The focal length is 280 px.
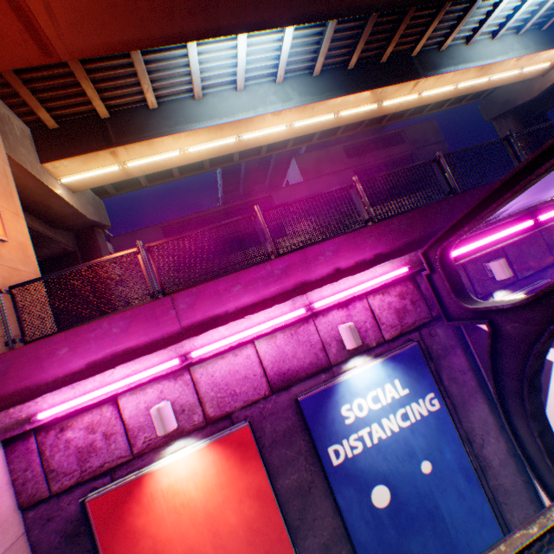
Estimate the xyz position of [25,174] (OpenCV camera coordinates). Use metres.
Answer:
(-7.91, -3.23, 8.71)

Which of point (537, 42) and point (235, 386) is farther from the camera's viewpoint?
point (537, 42)

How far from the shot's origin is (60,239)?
12148mm

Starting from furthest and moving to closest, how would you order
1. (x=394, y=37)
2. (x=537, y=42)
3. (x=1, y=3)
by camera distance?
(x=537, y=42), (x=394, y=37), (x=1, y=3)

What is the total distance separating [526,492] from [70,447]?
8.29 meters

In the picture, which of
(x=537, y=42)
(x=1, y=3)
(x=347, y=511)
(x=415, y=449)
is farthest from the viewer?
(x=537, y=42)

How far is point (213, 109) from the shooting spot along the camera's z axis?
36.4 ft

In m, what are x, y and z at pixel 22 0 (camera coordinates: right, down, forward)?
(-5.17, -5.61, 5.62)

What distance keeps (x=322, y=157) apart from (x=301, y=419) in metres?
29.9

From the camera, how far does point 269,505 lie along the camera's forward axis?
452 centimetres

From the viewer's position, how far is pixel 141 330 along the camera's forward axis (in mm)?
4840

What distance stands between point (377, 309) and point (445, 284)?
130 centimetres

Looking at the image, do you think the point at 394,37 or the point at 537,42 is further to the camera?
the point at 537,42

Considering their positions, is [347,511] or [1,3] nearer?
[347,511]

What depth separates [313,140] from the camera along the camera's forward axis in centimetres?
1762

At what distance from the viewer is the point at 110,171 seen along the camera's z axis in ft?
36.9

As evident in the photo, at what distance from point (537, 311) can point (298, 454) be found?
13.8 feet

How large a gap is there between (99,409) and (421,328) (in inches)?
238

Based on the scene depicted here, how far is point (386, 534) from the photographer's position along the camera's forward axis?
4.72m

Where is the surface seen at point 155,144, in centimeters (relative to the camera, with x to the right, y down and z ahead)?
(-471, -515, 1073)

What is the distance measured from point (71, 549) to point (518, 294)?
9318 mm

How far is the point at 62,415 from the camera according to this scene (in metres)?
4.25

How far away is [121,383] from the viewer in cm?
434
